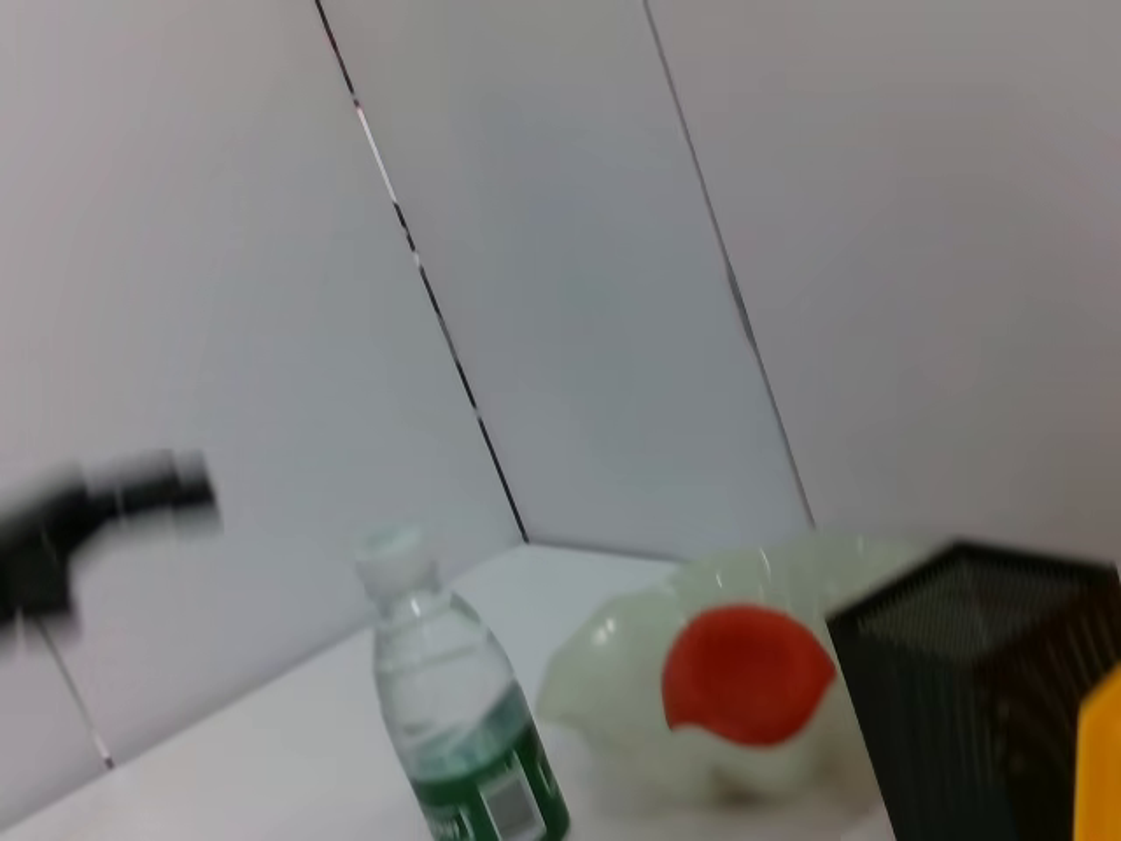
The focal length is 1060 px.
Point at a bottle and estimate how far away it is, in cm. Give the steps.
Position in the image: (465, 740)
Edge pixels: (383, 719), (511, 671)
Apparent span = √((511 − 383)² + (719 − 671)²) = 137 px
True span ≈ 5.8 cm
Depth = focal length × true span / apparent span = 1060 × 5.8 / 137 = 44.9 cm
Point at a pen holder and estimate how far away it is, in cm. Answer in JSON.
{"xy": [971, 657], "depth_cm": 33.3}
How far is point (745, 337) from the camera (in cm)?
65.6
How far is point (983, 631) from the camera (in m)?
0.38
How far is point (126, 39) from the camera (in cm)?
84.0
